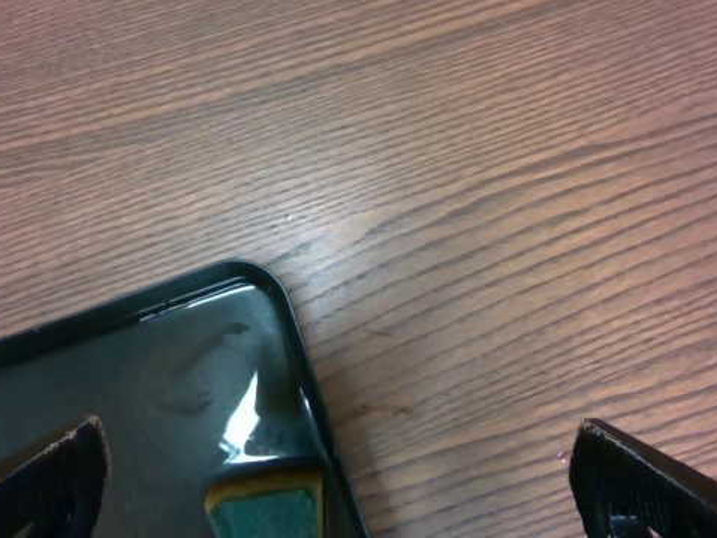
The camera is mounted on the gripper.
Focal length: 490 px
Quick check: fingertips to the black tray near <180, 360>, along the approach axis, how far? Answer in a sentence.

In the pointing direction, the distance still to close between the jaws and the black tray near <180, 360> is 12.9 cm.

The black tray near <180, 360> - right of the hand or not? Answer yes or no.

No.

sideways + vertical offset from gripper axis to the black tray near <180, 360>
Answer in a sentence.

The in-plane displacement from the gripper axis to the black tray near <180, 360> amounts to 7.9 cm left and 7.3 cm down.

